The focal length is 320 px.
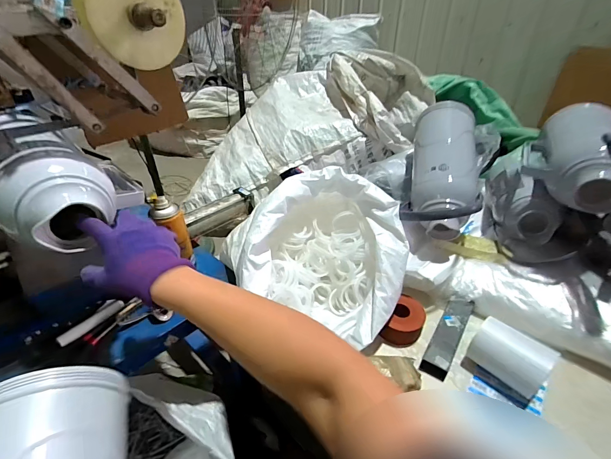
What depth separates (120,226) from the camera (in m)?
0.416

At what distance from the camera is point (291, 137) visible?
3.218 feet

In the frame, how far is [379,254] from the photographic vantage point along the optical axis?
61.4cm

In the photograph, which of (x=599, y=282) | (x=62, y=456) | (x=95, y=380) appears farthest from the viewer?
(x=599, y=282)

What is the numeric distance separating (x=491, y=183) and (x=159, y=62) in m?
0.888

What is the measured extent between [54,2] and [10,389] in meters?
0.444

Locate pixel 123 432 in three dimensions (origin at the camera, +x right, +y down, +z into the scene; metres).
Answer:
(-0.231, 0.257, 0.401)

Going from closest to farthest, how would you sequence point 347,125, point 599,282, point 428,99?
1. point 599,282
2. point 347,125
3. point 428,99

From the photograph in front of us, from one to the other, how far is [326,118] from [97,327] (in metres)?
0.824

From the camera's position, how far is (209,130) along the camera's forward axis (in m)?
2.674

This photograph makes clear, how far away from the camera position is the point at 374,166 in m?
0.883

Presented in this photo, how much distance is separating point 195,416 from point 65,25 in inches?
28.71

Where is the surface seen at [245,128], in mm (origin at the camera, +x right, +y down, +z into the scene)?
(-208, -347, 1089)

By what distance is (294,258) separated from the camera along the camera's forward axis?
2.328 ft

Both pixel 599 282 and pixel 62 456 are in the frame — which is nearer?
pixel 62 456

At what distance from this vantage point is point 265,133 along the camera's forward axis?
3.324 feet

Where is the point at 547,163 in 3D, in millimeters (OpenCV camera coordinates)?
(527, -144, 688)

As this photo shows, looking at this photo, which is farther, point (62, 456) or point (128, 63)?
point (128, 63)

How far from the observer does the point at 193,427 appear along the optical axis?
64.4 centimetres

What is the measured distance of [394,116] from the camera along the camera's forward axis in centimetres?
139.9

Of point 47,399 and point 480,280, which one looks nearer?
point 47,399

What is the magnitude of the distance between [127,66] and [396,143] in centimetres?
73.0

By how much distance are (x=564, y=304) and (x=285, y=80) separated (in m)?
1.070
